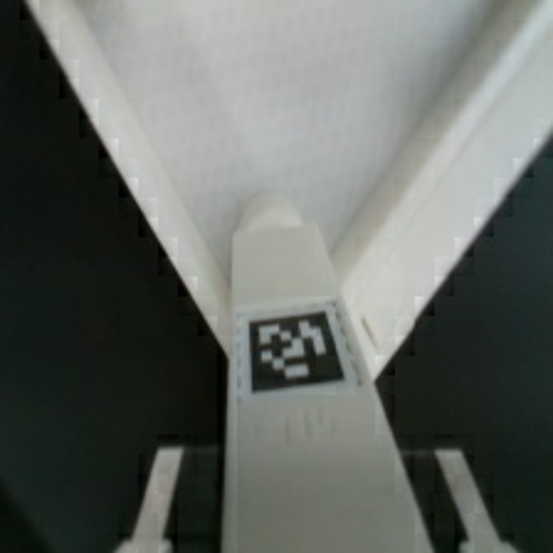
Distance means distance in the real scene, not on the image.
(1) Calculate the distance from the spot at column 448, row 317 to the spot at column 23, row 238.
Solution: 0.195 meters.
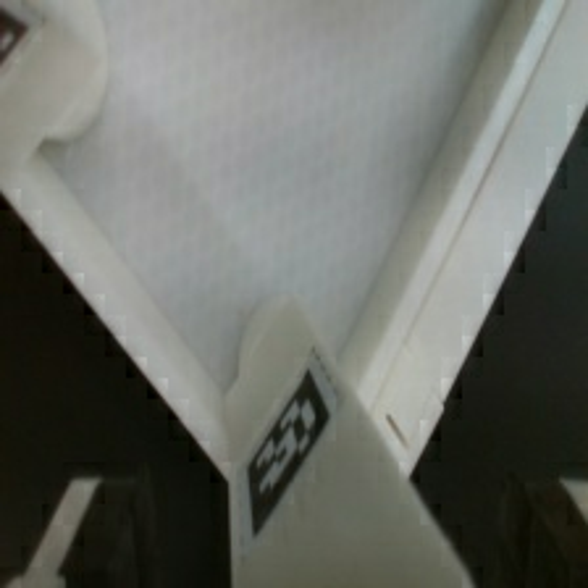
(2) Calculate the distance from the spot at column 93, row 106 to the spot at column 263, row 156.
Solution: 0.060 meters.
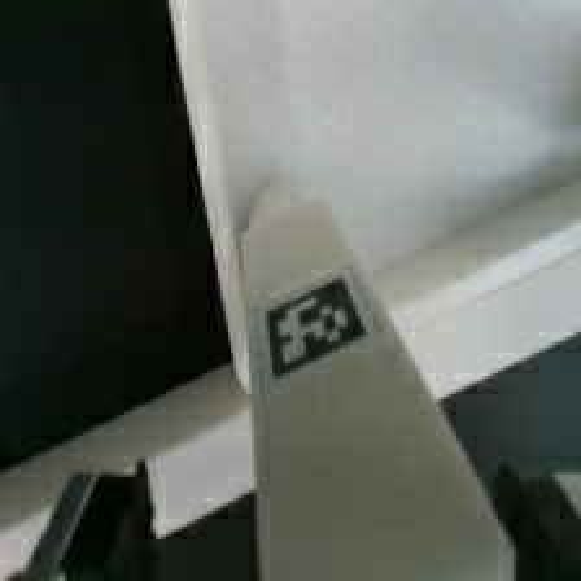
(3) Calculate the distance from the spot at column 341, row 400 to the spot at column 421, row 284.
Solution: 0.102 meters.
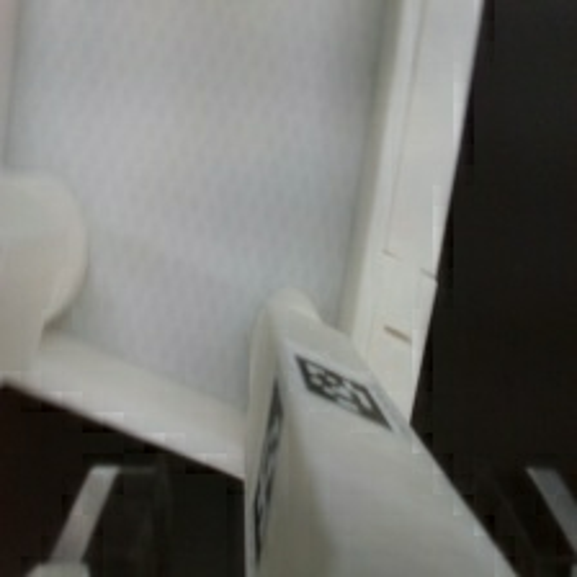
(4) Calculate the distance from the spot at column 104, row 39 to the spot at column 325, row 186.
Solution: 0.096 meters.
